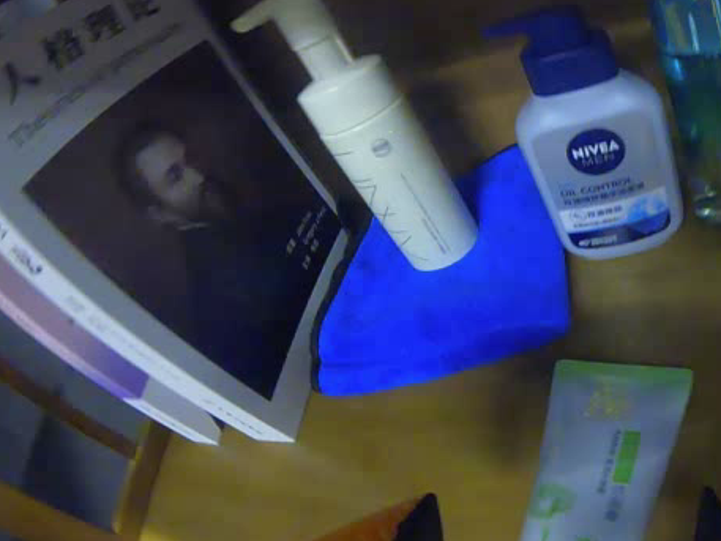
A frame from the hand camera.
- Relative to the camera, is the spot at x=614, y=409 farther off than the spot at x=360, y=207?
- No.
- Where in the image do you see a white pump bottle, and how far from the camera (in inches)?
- x=377, y=134, 9 inches
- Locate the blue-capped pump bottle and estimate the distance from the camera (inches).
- x=595, y=147, 7 inches
